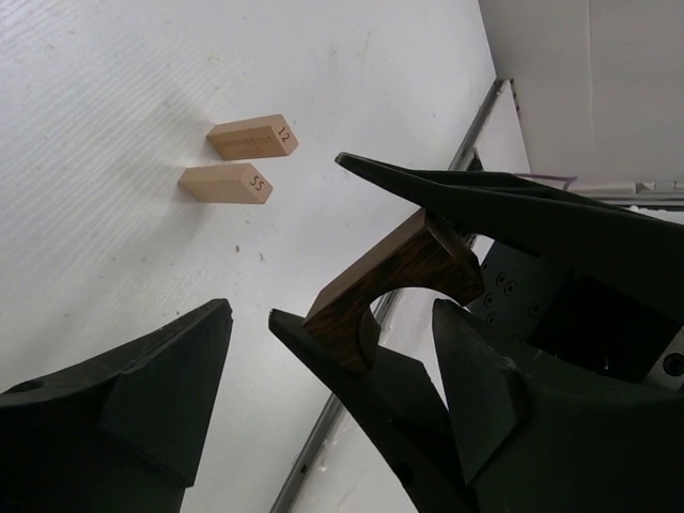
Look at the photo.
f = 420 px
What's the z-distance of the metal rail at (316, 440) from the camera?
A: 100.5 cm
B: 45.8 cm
B
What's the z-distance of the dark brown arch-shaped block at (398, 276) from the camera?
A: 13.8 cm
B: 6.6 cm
A
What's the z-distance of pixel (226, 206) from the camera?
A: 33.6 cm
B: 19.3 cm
A
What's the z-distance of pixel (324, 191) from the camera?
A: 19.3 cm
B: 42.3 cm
B
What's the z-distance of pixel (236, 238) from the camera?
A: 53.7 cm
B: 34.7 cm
B
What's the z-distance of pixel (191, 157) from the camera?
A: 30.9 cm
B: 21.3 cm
A
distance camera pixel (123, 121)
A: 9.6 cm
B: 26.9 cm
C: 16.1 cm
B
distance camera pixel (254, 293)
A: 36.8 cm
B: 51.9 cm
A
